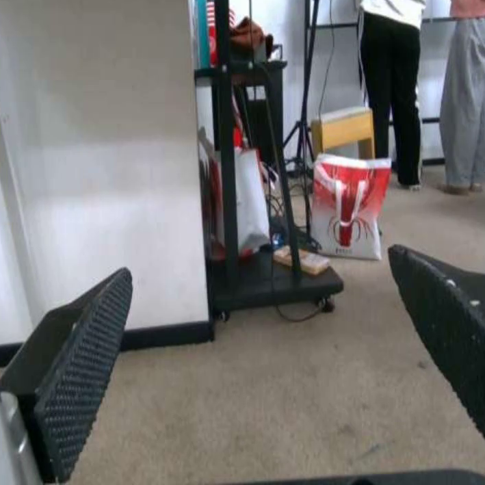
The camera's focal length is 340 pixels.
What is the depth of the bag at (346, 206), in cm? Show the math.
Physical span ≈ 25.7 cm
Opposite edges: (313, 204), (380, 209)
Apparent span = √((380 - 313)² + (209 - 204)²) = 67 px
Depth = focal length × physical span / apparent span = 340 × 25.7 / 67 = 130.4 cm
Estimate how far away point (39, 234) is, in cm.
84.0
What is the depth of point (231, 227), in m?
1.007
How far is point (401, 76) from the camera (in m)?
2.083
